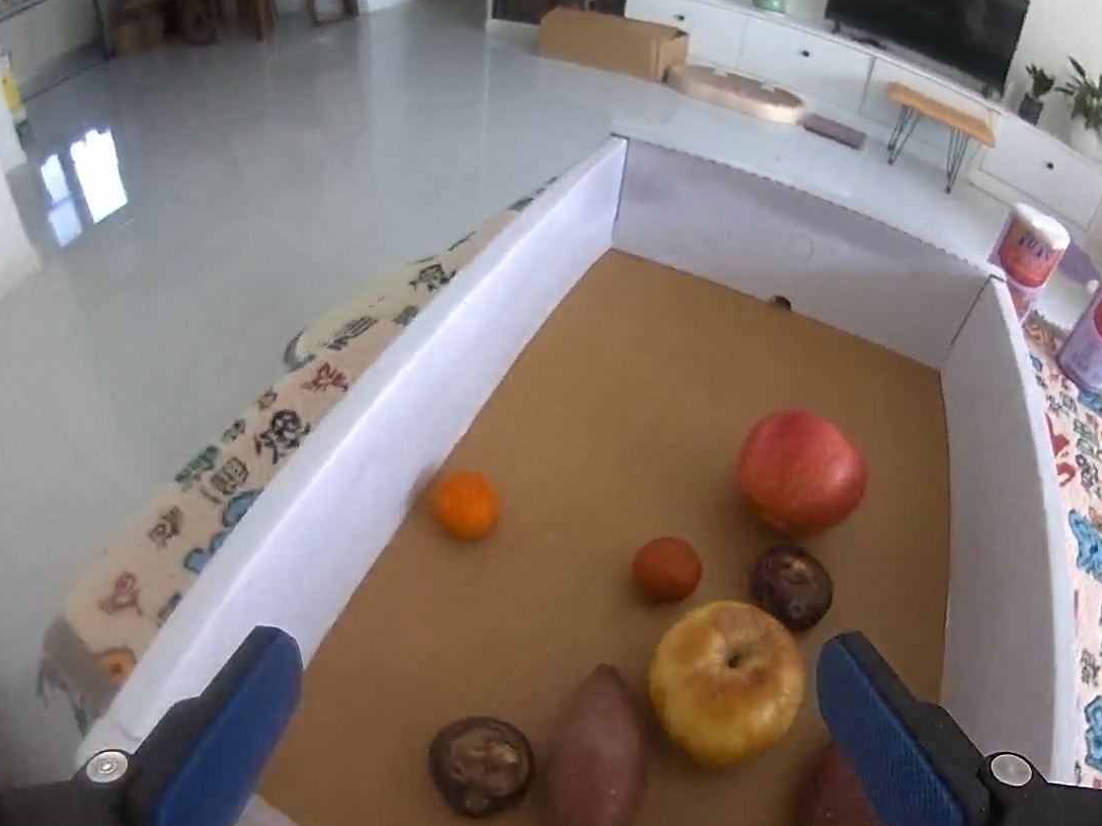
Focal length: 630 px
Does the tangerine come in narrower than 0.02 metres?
No.
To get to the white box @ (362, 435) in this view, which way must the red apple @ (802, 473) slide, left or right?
left
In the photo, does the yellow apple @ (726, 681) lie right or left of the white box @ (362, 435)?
right
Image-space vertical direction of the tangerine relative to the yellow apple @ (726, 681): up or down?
up
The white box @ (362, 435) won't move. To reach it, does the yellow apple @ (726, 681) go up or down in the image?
up
